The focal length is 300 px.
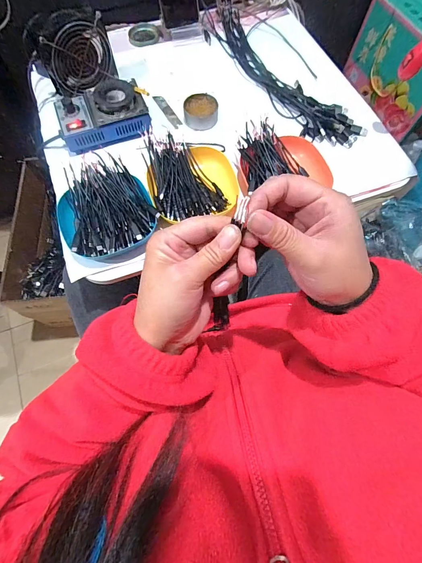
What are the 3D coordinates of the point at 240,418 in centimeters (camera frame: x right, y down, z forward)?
(2.5, 11.5, 25.0)

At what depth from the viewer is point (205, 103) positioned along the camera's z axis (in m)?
0.543

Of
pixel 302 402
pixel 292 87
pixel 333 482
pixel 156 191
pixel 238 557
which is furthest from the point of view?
pixel 292 87

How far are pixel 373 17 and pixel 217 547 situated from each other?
1164 millimetres

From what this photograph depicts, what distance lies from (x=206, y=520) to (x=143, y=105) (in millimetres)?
572

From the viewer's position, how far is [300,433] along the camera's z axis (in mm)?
230

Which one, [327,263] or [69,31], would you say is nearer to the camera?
[327,263]

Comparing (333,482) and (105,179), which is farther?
(105,179)

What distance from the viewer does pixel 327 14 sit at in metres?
0.863

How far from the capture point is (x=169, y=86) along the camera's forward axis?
0.592 m

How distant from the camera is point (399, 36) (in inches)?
29.93

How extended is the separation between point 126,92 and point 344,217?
47.1cm

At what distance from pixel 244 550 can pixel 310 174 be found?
19.00 inches

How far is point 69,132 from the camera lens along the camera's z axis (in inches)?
19.42

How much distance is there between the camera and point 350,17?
2.767 ft

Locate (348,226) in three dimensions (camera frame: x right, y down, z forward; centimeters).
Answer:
(10.1, -4.0, 21.8)

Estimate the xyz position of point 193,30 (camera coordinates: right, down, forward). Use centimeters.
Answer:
(-3.9, -54.3, 64.4)

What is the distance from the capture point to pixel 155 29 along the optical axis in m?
0.642

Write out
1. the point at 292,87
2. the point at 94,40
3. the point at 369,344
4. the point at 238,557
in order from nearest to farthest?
the point at 238,557 < the point at 369,344 < the point at 94,40 < the point at 292,87

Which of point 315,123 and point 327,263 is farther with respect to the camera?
point 315,123

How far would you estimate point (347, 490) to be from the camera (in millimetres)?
192

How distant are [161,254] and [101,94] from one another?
0.423 m

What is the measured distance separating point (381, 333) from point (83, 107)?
0.564m
